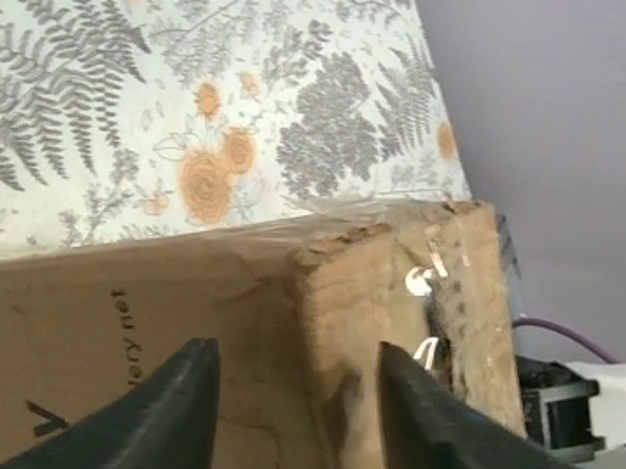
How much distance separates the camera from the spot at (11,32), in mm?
328 mm.

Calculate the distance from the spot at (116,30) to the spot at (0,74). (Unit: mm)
79 mm.

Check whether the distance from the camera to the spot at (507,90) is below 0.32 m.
No.

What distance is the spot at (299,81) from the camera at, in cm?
51.8 cm.

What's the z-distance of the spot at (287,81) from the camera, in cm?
50.6 cm.

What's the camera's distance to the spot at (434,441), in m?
0.090 m.

